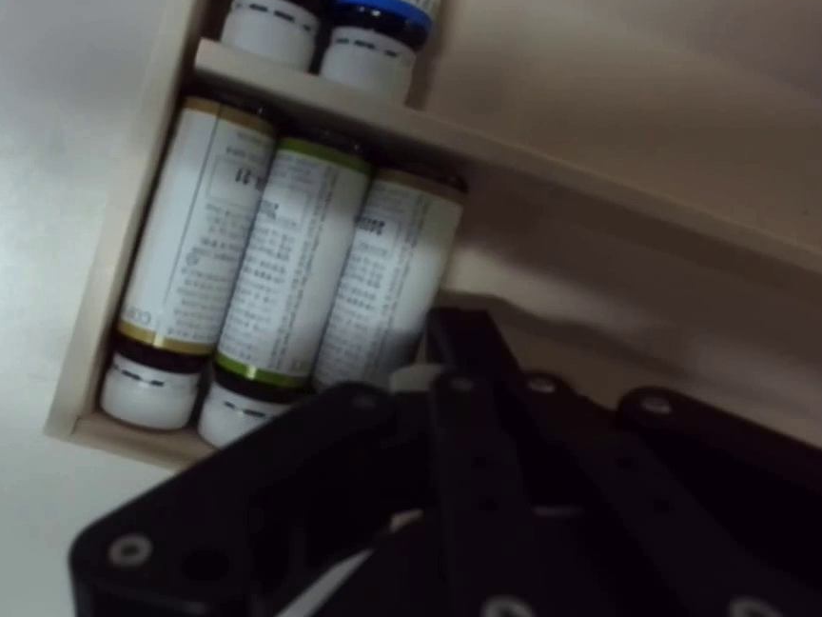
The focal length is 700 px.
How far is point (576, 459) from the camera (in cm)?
9.9
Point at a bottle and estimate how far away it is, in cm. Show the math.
Pixel: (222, 144)
Opposite edges: (139, 424), (237, 96)
Apparent span = √((237 - 139)² + (424 - 96)²) = 342 px
True span ≈ 7.5 cm
Distance = focal length · true span / apparent span = 700 · 7.5 / 342 = 15.4 cm
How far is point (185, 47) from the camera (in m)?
0.15
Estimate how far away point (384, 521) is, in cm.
12.4
